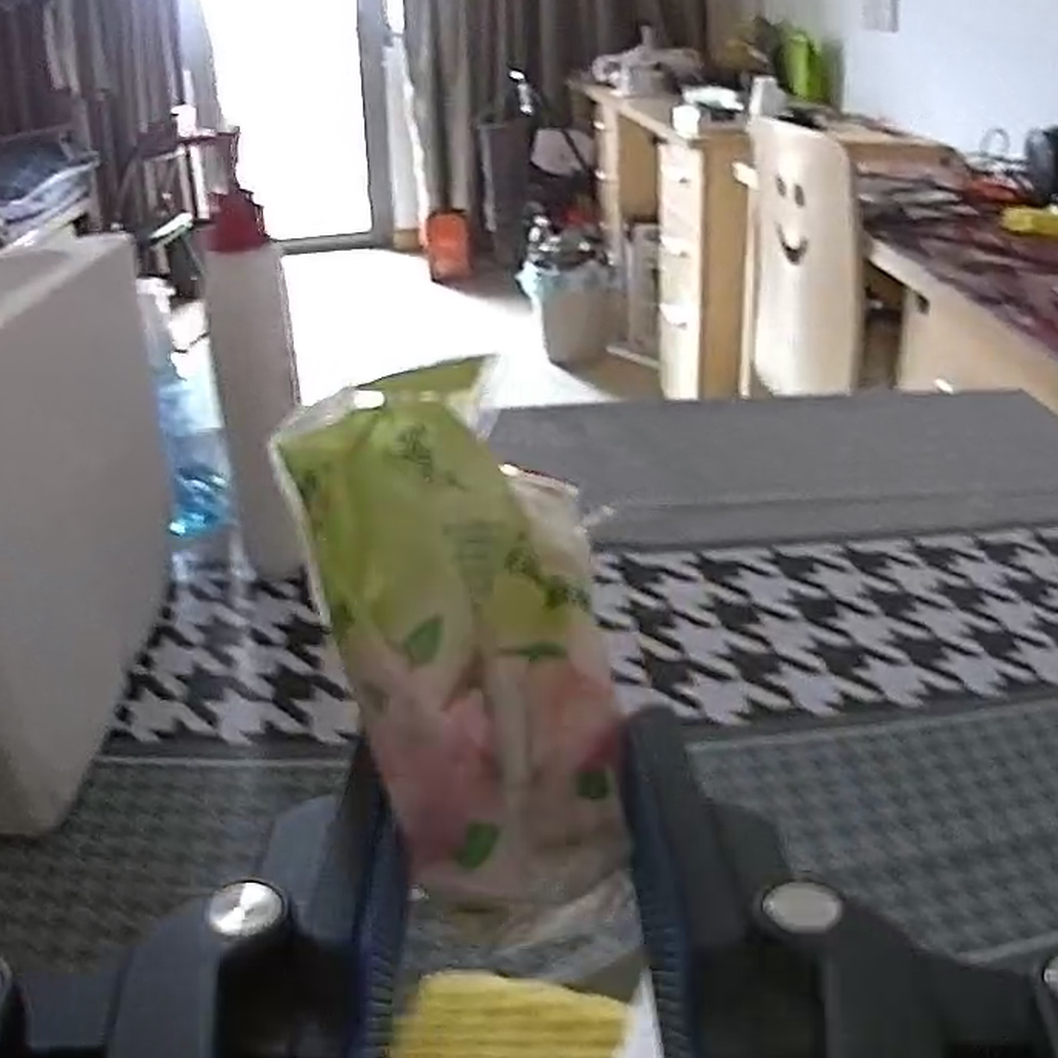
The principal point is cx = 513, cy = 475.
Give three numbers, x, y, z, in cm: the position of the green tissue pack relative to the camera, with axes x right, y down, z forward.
[-0.6, 1.5, 11.3]
